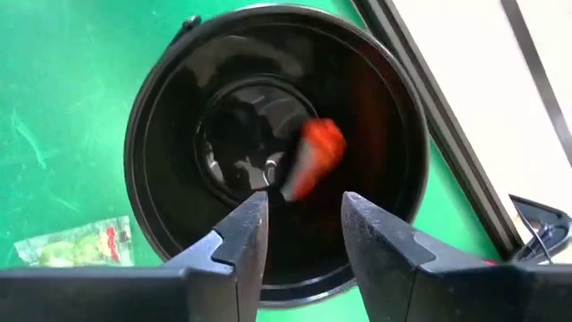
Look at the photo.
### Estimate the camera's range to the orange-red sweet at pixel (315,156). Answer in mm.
~225 millimetres

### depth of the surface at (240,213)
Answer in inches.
~3.4 inches

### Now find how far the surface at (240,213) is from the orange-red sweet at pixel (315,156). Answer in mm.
~146 millimetres

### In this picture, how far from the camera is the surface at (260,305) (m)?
~0.144 metres

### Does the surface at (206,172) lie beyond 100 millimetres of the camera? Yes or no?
Yes

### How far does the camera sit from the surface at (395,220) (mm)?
~81 millimetres

